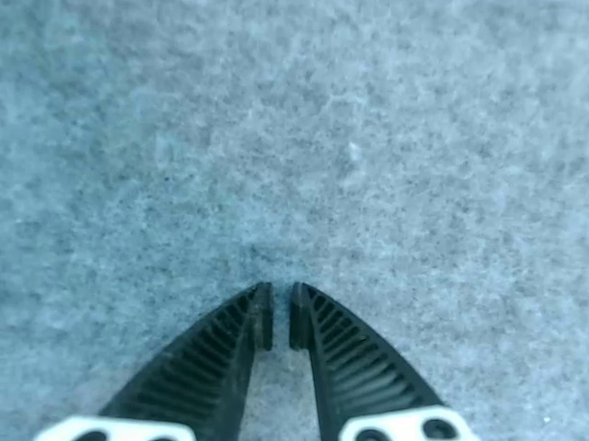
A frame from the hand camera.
**Question:** delta depth point (564, 340) vs point (247, 28) in centimeters? Round it.
**Answer:** about 2 centimeters

**Question:** Distance, point (39, 57) to point (109, 93) in centimeters? Round it.
**Answer:** about 2 centimeters

**Question:** How much farther from the viewer is point (519, 387) than point (317, 311) in centimeters? Round it.
**Answer:** about 3 centimeters

**Question:** Estimate how far from the lens point (39, 57) is. Report lengths in centimeters. Round it.
**Answer:** about 11 centimeters

**Question:** How far away from the viewer does point (109, 93) sit in centimeters? Round it.
**Answer:** about 11 centimeters

**Question:** Between point (247, 28) and point (317, 311), what's the distance in centimeters? Round it.
**Answer:** about 8 centimeters

**Question:** Distance, point (89, 241) to point (519, 387) in centimeters? Round it.
**Answer:** about 14 centimeters

**Question:** I'd like the distance from the camera to point (89, 241). Report lengths in centimeters. Round it.
**Answer:** about 11 centimeters

